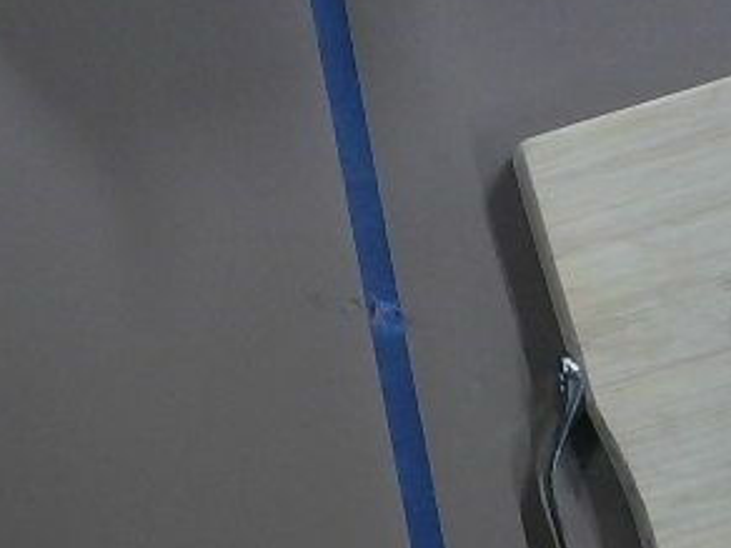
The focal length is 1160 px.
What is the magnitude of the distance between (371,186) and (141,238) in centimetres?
7.0

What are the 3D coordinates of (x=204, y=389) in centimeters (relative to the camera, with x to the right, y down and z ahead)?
(-4.8, 3.4, 34.5)

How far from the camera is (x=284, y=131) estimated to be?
13.83 inches

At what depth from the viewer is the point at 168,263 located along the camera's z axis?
348 mm

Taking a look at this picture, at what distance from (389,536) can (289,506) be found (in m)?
0.031

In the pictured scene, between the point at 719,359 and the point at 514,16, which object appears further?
the point at 514,16

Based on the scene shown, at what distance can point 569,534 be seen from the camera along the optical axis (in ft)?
1.111

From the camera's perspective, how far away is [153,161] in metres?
0.351

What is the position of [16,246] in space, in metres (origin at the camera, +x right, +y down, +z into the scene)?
(-0.104, -0.008, 0.349)

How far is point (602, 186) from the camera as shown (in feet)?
1.100

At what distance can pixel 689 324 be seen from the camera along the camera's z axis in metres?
0.331

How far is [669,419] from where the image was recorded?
330mm

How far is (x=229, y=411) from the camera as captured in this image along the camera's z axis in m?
0.344

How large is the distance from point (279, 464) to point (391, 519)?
3.7cm

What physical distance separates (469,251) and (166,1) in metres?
0.116

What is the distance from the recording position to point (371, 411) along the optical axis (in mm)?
343

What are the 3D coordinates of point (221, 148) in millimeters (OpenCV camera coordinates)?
(-43, -37, 351)

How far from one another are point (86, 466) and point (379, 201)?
0.117 metres
